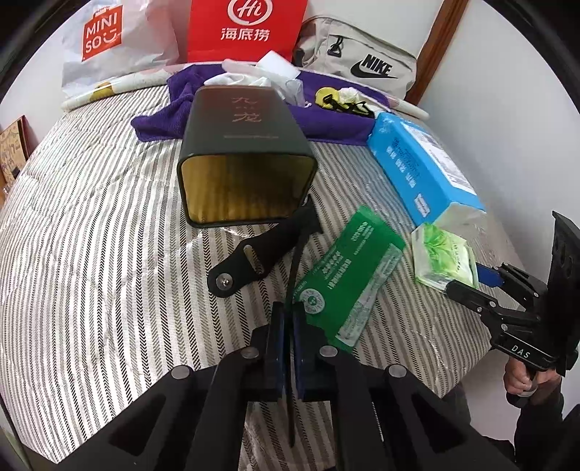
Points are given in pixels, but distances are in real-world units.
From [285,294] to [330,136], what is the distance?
202 millimetres

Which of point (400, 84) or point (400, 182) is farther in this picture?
point (400, 84)

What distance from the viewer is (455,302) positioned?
0.172 metres

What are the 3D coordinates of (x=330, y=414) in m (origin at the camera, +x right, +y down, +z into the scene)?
(0.026, 0.097, 0.105)

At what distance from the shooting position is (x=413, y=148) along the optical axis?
18.6 cm

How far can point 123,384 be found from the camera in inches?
3.35

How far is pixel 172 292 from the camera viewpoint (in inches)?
4.80

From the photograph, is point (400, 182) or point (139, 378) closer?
point (139, 378)

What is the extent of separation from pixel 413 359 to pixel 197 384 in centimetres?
15.0

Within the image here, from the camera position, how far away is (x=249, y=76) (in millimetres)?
201

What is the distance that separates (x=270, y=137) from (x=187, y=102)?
0.421 feet

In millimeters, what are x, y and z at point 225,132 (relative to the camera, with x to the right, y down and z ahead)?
(-34, -67, 110)

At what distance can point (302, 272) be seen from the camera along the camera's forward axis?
15.0 cm

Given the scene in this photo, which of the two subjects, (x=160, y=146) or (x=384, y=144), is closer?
(x=160, y=146)

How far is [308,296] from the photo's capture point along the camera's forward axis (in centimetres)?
13.9

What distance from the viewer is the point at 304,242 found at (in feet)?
0.509

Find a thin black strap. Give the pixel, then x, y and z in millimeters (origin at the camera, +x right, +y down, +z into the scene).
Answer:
[295,261], at (6, 6, 142)

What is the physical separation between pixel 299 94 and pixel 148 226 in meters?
0.223
